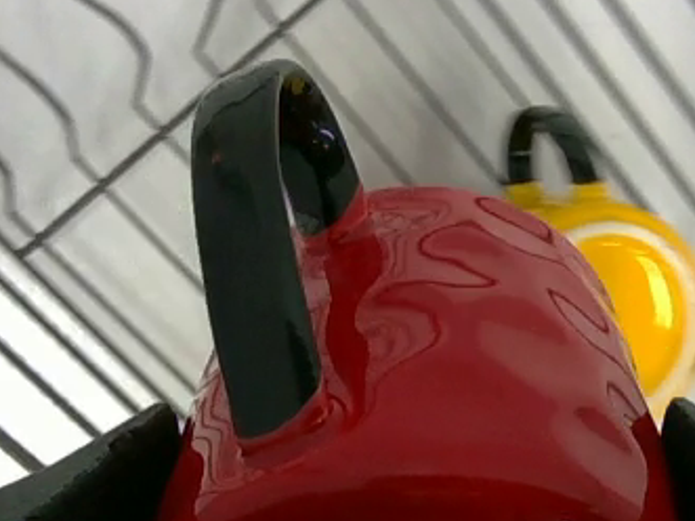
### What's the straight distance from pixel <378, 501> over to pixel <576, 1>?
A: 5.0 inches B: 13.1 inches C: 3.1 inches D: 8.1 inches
B

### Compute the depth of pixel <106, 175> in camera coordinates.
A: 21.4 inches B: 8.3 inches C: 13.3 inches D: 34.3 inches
C

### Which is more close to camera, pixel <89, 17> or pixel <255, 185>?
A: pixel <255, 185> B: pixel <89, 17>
A

